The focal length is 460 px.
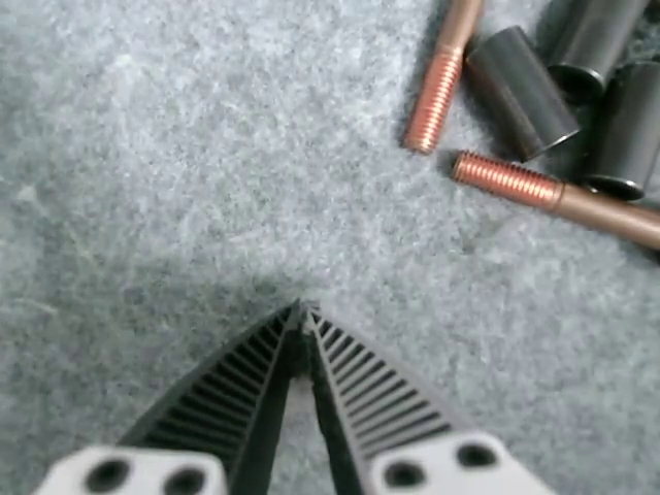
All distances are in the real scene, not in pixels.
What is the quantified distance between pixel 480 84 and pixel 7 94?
136 millimetres

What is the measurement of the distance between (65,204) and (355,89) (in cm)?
9.0

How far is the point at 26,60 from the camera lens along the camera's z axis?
0.450 feet

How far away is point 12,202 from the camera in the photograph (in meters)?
0.13

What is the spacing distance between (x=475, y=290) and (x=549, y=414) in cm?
3.9

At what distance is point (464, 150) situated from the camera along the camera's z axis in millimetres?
133

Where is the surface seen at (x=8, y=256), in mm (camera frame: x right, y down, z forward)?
(-92, 2, 133)

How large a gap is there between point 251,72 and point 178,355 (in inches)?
3.29

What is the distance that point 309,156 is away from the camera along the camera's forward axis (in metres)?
0.13

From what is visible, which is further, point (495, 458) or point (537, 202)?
point (537, 202)

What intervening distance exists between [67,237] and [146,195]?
2.6 cm

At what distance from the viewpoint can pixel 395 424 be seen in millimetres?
84

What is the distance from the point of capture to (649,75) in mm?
119

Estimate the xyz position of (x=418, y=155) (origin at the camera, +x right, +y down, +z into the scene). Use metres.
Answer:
(0.025, -0.027, 0.133)

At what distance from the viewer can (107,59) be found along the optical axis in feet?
0.45

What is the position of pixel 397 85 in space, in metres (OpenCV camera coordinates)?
(0.019, -0.047, 0.135)

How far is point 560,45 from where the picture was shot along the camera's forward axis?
5.01 inches

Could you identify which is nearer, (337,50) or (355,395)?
(355,395)

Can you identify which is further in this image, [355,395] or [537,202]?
[537,202]

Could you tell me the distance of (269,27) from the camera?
136 millimetres

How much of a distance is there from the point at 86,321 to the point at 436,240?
0.10 m
